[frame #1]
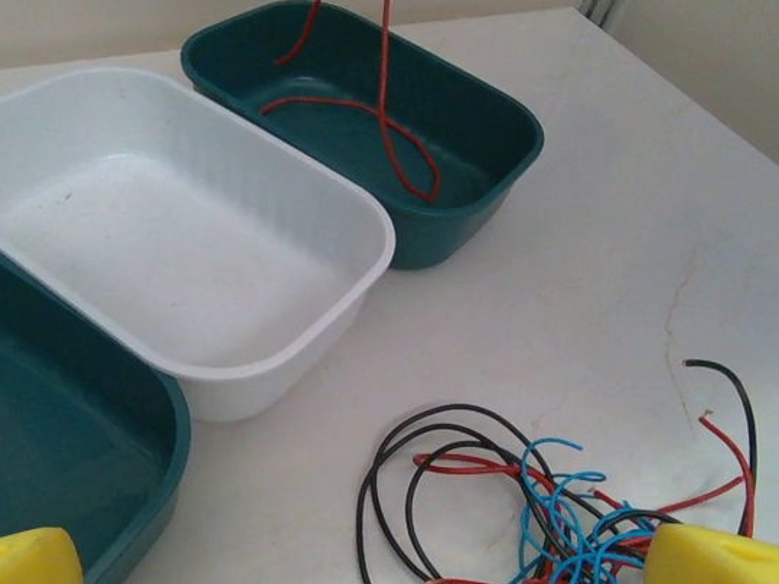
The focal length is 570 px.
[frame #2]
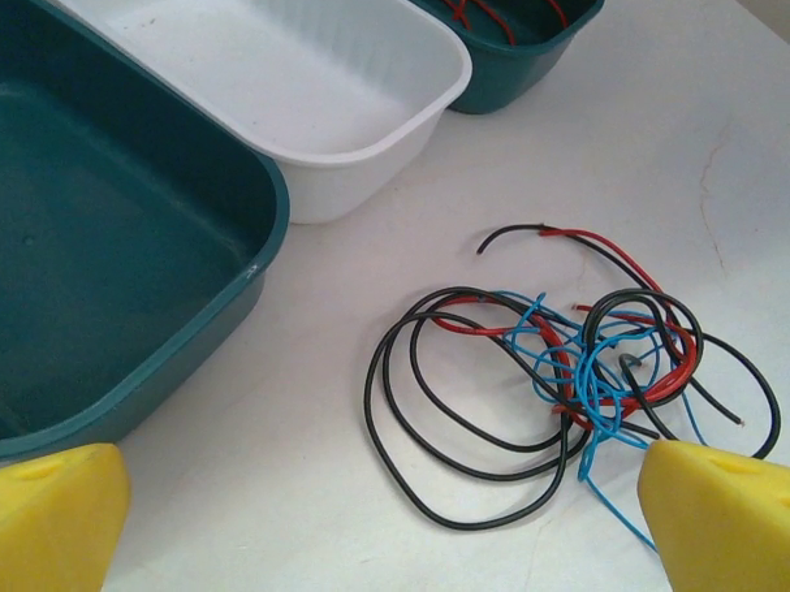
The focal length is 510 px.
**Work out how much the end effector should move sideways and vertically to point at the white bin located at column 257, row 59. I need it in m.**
0.086 to the left, 0.056 up

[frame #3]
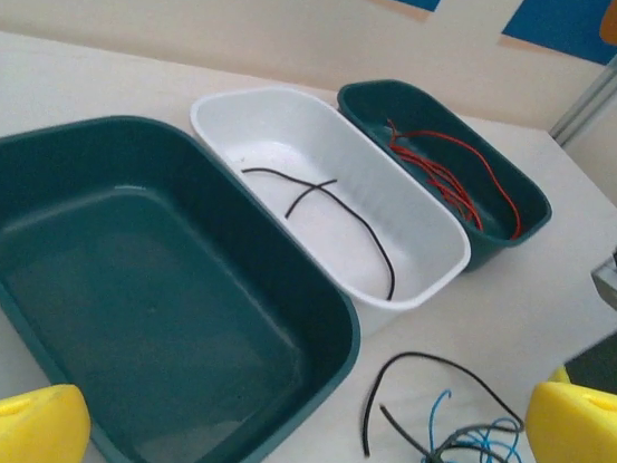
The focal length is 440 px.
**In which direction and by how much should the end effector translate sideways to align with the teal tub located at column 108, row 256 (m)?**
0.138 to the left

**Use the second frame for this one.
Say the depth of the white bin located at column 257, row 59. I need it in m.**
0.354

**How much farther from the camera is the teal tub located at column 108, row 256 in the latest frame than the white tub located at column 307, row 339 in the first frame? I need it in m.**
0.052

